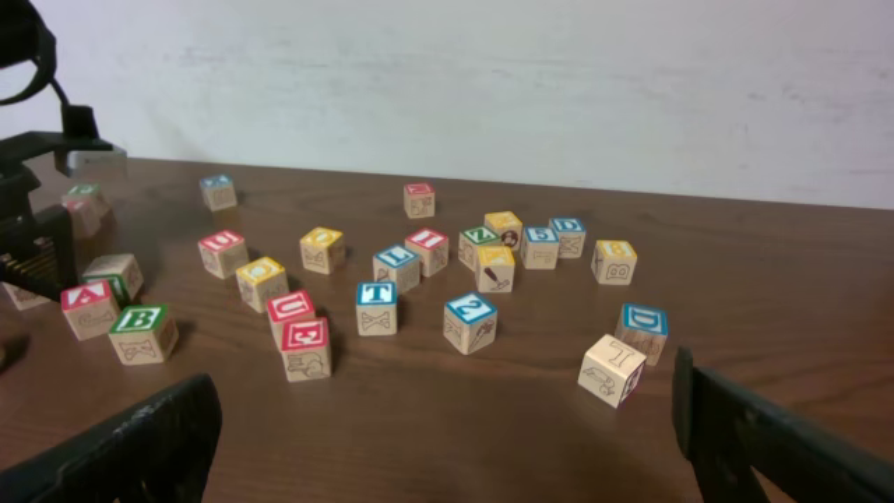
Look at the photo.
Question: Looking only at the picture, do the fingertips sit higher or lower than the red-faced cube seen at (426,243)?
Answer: lower

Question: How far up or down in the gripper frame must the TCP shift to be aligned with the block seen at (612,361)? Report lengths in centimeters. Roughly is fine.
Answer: 12 down

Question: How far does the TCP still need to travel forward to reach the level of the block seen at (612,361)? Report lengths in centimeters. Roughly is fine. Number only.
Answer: 17

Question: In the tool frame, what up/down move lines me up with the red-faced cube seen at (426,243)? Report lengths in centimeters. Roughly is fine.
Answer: 10 down

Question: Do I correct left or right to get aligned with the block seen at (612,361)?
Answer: right

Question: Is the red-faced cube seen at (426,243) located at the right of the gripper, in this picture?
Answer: no

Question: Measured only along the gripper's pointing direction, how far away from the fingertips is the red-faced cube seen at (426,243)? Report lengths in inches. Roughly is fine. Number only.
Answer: 12

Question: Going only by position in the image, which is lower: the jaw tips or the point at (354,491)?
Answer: the point at (354,491)

